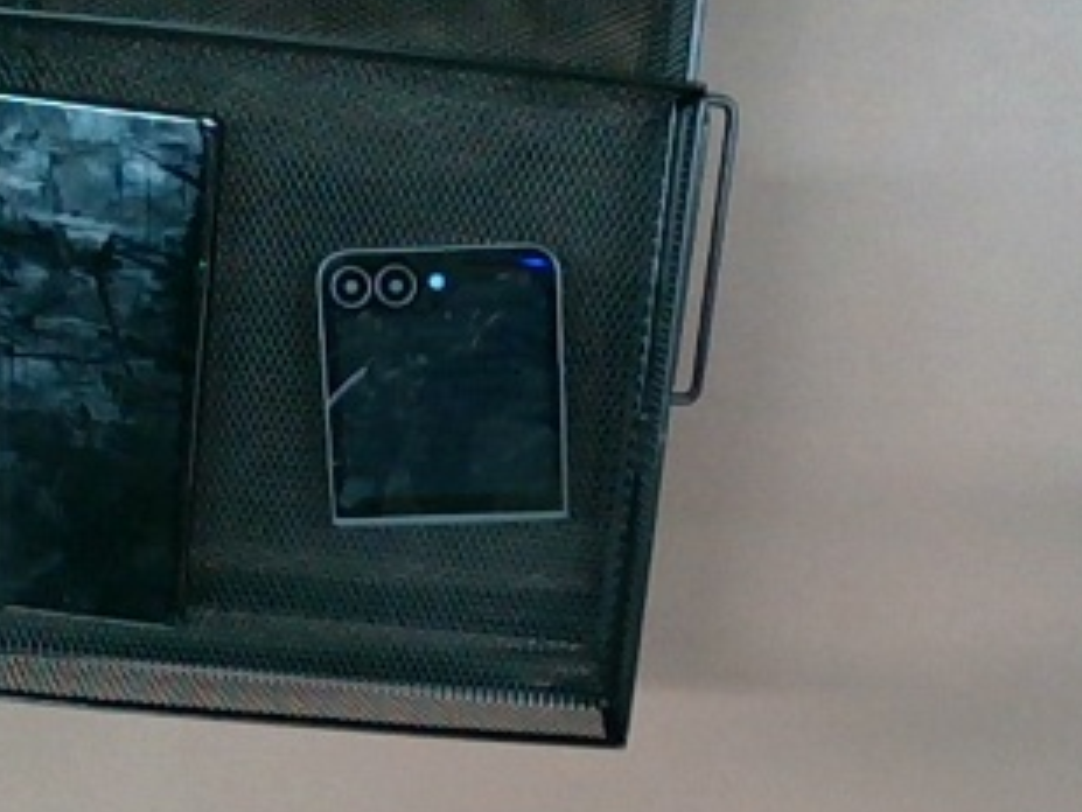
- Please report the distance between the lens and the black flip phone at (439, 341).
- 0.400 metres.
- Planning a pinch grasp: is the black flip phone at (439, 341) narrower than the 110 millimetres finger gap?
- Yes.
